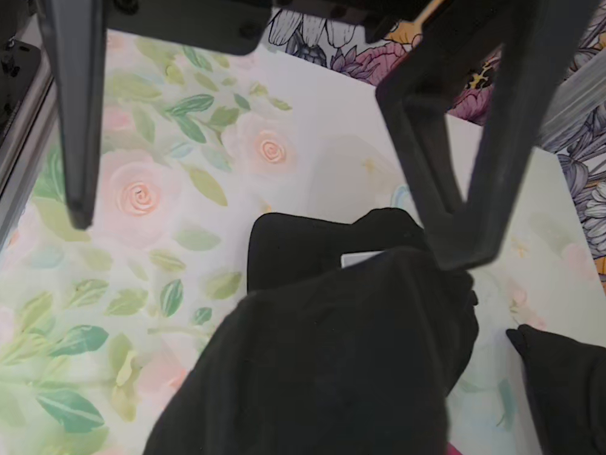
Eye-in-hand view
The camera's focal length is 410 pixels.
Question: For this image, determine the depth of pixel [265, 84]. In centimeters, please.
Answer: 55.6 cm

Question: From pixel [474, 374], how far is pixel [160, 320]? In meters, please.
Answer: 0.327 m

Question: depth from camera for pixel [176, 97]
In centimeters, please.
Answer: 47.5 cm

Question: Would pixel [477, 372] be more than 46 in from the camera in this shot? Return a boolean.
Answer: false

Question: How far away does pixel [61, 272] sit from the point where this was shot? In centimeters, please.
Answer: 31.2 cm

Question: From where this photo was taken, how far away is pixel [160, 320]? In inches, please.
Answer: 13.3 in

